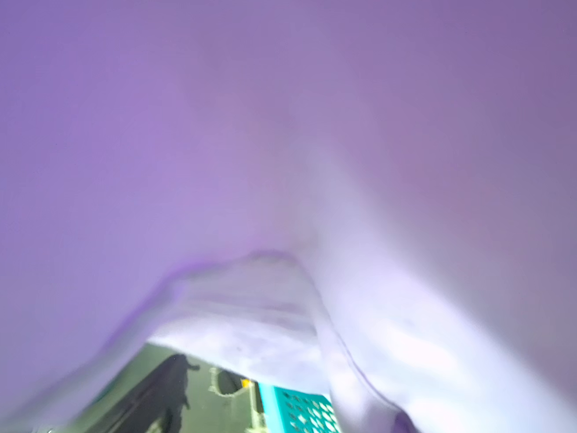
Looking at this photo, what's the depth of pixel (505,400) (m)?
0.074 meters.
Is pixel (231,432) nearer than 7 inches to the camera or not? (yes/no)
No.
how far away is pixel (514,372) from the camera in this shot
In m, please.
0.057 meters.
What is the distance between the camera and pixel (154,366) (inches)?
16.9 inches.
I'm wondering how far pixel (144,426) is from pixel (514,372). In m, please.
0.088 meters.
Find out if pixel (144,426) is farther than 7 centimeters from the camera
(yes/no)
Yes.
